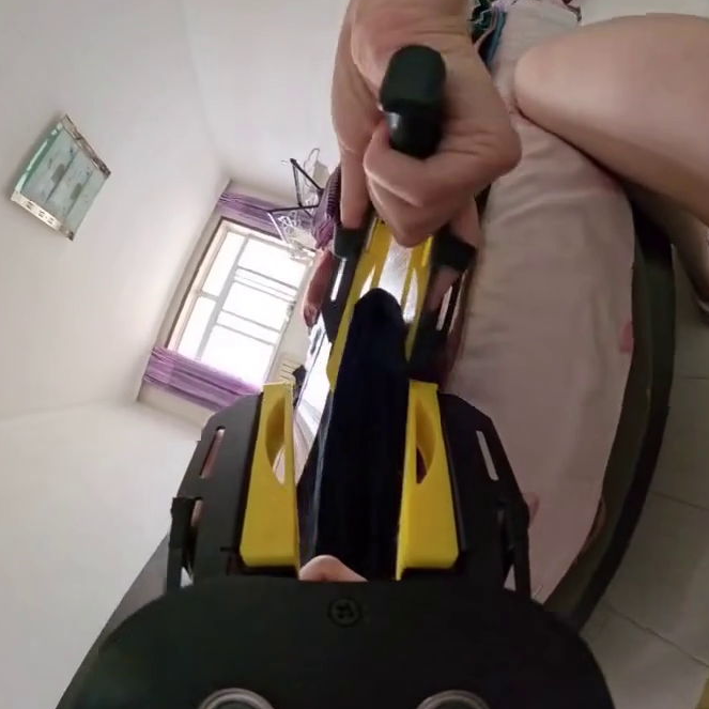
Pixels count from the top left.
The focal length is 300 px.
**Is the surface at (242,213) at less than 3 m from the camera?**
no

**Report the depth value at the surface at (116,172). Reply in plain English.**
2.63 m.

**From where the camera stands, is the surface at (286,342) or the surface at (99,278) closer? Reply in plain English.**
The surface at (99,278) is nearer.

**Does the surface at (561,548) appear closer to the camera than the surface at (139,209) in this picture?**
yes

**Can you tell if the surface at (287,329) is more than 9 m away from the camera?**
no

